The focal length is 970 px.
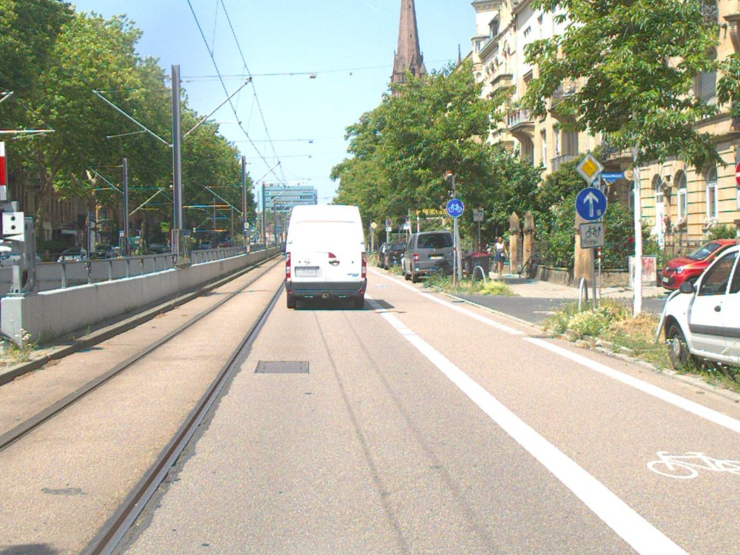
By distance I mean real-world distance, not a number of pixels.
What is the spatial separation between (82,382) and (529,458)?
605cm

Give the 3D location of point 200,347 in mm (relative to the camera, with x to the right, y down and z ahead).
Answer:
(-2593, 1021, 14884)

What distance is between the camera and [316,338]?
649 inches

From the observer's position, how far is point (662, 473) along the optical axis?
680 cm

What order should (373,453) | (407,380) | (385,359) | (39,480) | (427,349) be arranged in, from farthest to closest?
(427,349) > (385,359) > (407,380) > (373,453) > (39,480)

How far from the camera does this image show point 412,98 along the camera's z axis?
35.3 m

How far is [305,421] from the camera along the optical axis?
28.4ft

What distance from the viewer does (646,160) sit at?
15.7 metres

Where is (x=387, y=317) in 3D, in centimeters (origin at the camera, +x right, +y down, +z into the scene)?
(37, 82, 2125)

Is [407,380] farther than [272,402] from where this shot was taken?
Yes

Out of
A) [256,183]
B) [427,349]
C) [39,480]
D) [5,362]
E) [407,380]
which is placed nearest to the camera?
[39,480]

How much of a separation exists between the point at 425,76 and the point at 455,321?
17541mm

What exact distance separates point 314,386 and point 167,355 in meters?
3.90

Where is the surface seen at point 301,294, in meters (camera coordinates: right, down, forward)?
(-1.64, 0.39, 23.38)

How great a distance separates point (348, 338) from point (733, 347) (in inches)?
283

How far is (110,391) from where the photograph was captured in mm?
10330

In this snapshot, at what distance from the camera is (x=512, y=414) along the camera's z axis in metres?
9.17

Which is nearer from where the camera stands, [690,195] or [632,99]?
[632,99]

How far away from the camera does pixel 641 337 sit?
567 inches

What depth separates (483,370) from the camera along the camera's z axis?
12.3m

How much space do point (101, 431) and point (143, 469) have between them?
1.42 metres

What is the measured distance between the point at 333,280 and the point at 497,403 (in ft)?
45.7

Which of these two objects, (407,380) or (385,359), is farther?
(385,359)
